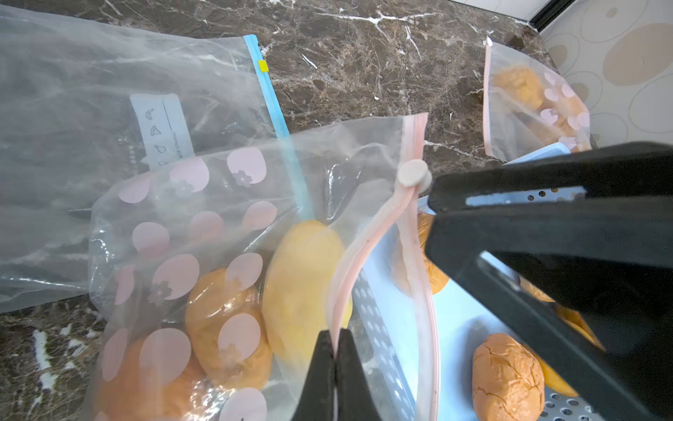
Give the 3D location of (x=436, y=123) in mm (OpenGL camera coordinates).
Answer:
(159, 125, -367)

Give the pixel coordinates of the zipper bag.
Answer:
(174, 233)

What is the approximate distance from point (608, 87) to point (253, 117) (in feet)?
2.598

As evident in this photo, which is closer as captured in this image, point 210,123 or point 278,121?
point 210,123

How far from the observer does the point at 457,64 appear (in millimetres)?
433

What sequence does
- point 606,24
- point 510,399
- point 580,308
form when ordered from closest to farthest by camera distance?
1. point 580,308
2. point 510,399
3. point 606,24

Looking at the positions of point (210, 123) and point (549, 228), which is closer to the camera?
point (549, 228)

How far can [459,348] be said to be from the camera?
0.267 meters

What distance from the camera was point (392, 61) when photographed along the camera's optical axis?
1.234 feet

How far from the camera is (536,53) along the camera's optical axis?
0.552m

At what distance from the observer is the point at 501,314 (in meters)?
0.071

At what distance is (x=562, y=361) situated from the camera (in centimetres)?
6.5

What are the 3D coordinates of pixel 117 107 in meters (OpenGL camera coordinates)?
(-0.206, 0.090, -0.224)

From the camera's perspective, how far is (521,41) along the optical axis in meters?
0.545

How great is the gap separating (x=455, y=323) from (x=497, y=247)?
255mm

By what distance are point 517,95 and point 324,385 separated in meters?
0.499

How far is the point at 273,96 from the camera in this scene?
28.0cm

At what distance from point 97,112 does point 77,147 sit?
0.119ft

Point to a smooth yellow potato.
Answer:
(302, 277)
